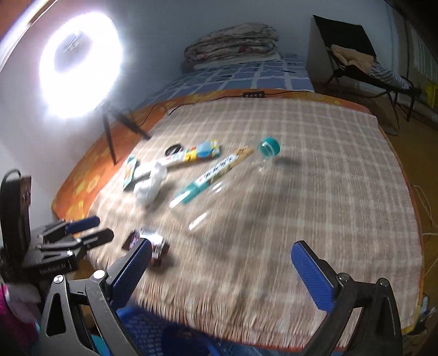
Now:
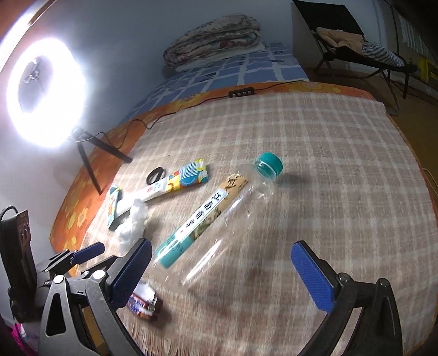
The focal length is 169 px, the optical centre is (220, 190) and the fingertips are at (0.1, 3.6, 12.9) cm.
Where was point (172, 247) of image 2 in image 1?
[190, 190]
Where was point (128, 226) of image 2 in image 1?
[146, 184]
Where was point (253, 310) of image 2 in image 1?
[248, 255]
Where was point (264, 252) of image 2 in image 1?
[260, 209]
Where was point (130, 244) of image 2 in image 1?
[146, 198]
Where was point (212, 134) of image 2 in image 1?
[225, 124]
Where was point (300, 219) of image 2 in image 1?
[290, 188]
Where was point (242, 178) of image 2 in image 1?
[249, 149]
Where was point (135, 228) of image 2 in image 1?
[153, 185]
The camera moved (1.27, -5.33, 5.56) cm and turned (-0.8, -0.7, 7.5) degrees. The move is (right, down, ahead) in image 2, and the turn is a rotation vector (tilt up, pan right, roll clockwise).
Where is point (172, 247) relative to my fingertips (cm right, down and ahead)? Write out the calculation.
In image 1: (190, 190)
Lens distortion: too large to triangulate
Depth ≈ 14.8 cm
Right of the camera ≈ -4.5 cm
Down from the camera ≈ 5.4 cm
From the fingertips = (right, down, depth) − fingertips = (-4.5, 5.4, 14.8) − (0.1, 3.6, 12.9) = (-4.6, 1.8, 1.9) cm
Would closing now pinch that exact spot? no
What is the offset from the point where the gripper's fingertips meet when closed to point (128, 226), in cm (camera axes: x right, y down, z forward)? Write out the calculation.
In image 1: (146, 184)
Lens distortion: too large to triangulate
Depth ≈ 21.5 cm
Right of the camera ≈ -13.4 cm
Down from the camera ≈ 5.3 cm
From the fingertips = (right, down, depth) − fingertips = (-13.4, 5.3, 21.5) − (0.1, 3.6, 12.9) = (-13.5, 1.7, 8.6) cm
Would closing now pinch that exact spot? no
